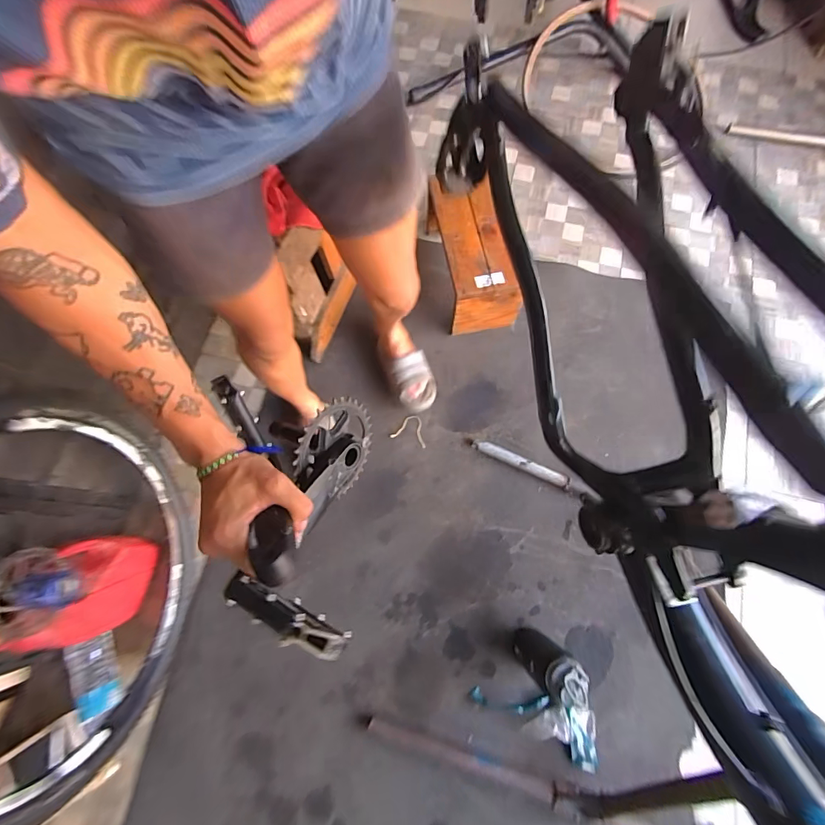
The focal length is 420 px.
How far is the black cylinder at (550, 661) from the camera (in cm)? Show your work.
Endpoints: (525, 626), (587, 707)
Real size ≈ 21.5 cm
Size in the image = √((587 - 525)² + (707 - 626)²) = 102 px
Distance = focal length × real size / size in the image = 420 × 21.5 / 102 = 88.5 cm
